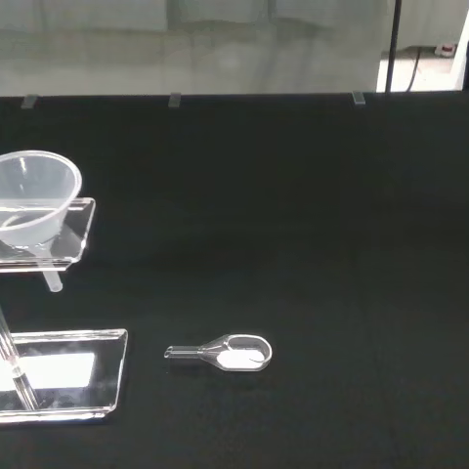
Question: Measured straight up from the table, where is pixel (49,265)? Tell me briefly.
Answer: Its height is 18cm.

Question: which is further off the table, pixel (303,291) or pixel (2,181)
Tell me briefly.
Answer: Pixel (2,181) is higher.

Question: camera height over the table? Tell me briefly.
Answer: It's 49cm up.

